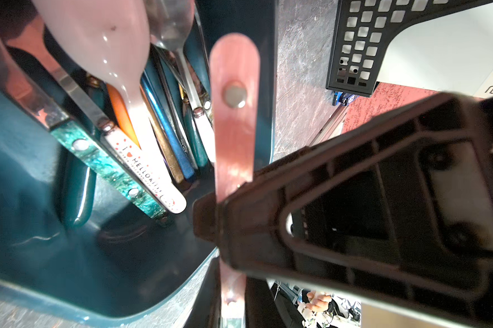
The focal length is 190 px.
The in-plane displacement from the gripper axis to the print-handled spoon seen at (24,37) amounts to 3.6 inches to the left and 3.7 inches up.
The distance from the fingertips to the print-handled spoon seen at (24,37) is 5.4 inches.
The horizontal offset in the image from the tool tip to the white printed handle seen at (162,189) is 2.1 inches to the left.
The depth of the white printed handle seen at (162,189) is 5.6 inches.
